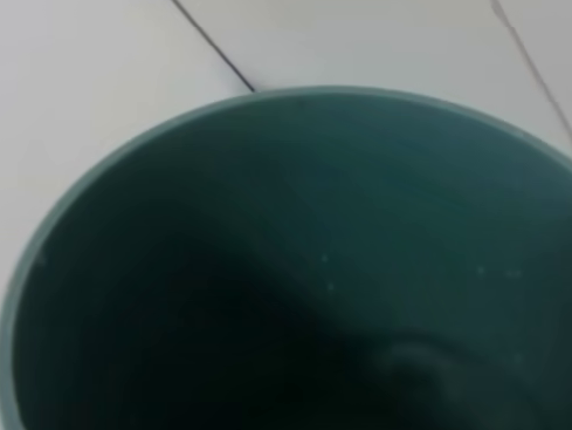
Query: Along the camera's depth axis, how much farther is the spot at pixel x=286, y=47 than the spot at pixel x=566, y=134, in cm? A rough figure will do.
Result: 15
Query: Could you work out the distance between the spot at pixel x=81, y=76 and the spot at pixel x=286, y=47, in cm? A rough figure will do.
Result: 18
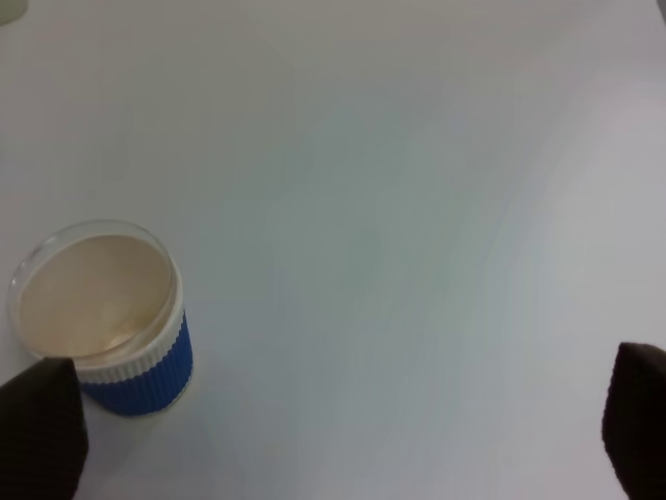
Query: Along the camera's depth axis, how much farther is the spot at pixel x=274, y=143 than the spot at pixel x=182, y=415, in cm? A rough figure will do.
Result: 13
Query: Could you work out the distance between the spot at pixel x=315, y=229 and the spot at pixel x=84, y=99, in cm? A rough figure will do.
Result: 23
